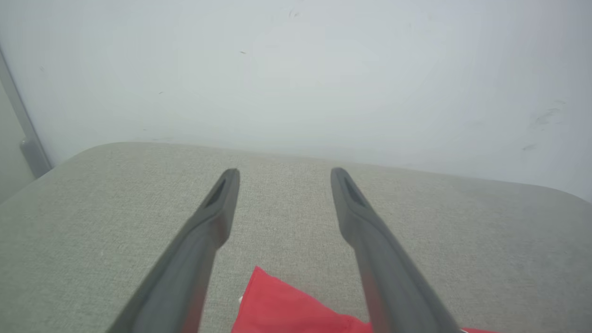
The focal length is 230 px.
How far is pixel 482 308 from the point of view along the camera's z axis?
0.240m

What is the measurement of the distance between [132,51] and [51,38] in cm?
20.8

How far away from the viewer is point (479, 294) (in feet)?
0.829

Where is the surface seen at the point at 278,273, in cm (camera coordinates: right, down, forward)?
(-1.8, 11.3, 24.8)

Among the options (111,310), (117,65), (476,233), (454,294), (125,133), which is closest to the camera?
(111,310)

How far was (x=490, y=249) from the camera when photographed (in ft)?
1.008

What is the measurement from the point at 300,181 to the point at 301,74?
0.982 ft

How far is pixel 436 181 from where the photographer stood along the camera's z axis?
17.94 inches

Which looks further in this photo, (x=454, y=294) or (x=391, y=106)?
(x=391, y=106)

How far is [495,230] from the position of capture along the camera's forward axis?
343 millimetres

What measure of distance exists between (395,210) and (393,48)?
39.0cm

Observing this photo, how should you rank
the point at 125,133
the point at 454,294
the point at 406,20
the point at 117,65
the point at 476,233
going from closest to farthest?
the point at 454,294 → the point at 476,233 → the point at 406,20 → the point at 117,65 → the point at 125,133

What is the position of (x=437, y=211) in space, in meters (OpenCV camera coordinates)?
(0.224, 0.072, 0.366)

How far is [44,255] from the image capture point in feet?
0.752

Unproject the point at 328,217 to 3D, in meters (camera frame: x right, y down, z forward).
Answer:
(0.045, 0.071, 0.324)

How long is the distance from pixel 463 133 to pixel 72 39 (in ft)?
3.420

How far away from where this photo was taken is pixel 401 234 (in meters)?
0.313

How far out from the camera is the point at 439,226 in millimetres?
335

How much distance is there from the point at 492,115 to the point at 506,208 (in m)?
0.345

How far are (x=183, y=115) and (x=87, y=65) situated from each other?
0.258 m

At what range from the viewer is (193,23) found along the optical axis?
0.497 meters

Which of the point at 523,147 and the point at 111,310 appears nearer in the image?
the point at 111,310

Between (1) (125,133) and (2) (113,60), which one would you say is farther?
(1) (125,133)
